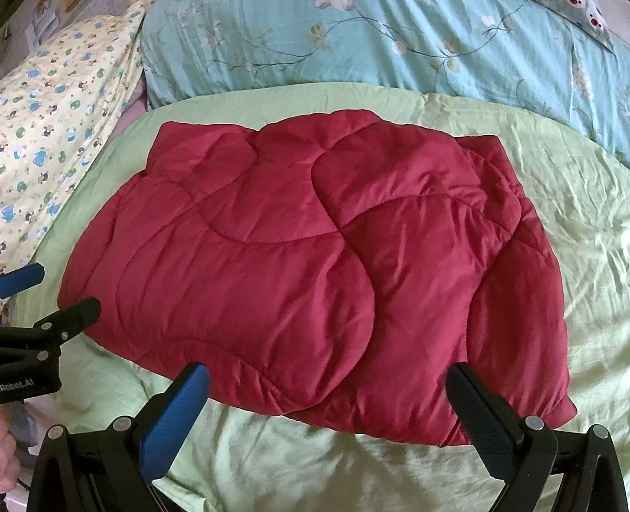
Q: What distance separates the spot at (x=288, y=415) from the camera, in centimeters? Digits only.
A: 16.9
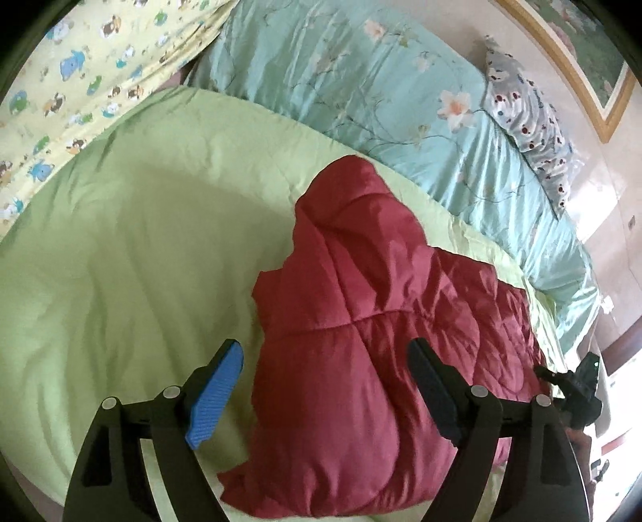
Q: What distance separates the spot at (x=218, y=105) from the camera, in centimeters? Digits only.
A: 47.2
